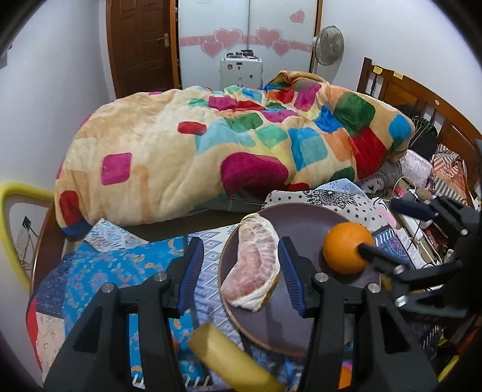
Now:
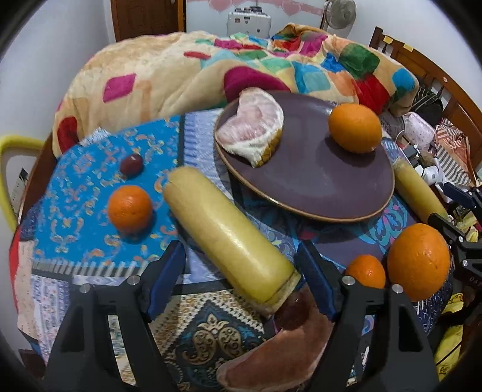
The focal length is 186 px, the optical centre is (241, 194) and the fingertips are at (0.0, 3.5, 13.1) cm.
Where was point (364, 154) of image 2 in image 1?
[356, 273]
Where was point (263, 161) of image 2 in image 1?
[263, 304]
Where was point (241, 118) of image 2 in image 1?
[242, 267]
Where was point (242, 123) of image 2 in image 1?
[243, 275]
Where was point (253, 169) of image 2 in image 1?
[255, 314]
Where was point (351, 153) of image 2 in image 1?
[344, 275]
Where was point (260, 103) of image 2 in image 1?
[259, 241]
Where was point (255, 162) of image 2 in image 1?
[256, 310]
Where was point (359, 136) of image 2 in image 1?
[351, 264]
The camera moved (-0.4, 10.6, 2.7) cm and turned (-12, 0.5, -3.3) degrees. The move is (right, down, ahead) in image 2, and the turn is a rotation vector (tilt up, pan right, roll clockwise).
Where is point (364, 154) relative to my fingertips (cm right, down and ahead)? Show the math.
Match in image 1: (356, 273)
Lens distortion: too large to triangulate
Depth by eye ≈ 17.4 cm
Right of the camera ≈ 14.1 cm
Down from the camera ≈ -4.5 cm
Offset = (right, down, depth) - fingertips = (14.1, -4.5, 17.4) - (0.0, 3.5, 13.1) = (14.1, -8.0, 4.3) cm
Between the fingers? no
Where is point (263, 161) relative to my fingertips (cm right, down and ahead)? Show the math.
Match in image 1: (263, 304)
Lens distortion: too large to triangulate
Depth by eye ≈ 15.8 cm
Right of the camera = (x - centre x) * depth / focal length = (263 - 241) * 15.8 / 186 = 1.9 cm
Down from the camera = (y - centre y) * depth / focal length = (161 - 194) * 15.8 / 186 = -2.8 cm
Offset = (right, down, depth) - fingertips = (1.9, -2.8, 15.8) - (0.0, 3.5, 13.1) = (1.9, -6.3, 2.7) cm
Between the fingers? no
